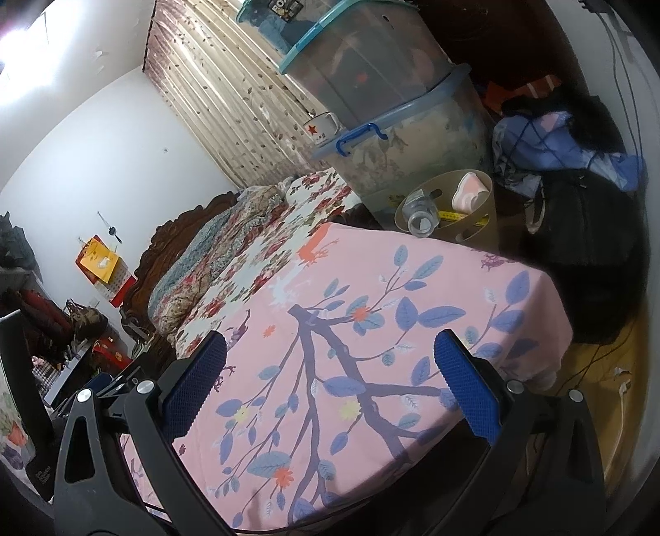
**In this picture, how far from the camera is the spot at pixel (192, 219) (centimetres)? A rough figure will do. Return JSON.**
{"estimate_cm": 229}

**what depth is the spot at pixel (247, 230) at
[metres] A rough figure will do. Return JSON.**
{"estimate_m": 1.70}

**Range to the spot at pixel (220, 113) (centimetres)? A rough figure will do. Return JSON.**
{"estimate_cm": 176}

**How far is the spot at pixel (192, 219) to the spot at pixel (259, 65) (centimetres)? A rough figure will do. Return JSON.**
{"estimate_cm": 165}

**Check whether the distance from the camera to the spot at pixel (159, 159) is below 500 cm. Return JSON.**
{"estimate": true}

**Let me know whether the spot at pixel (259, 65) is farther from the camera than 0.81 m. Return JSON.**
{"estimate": true}

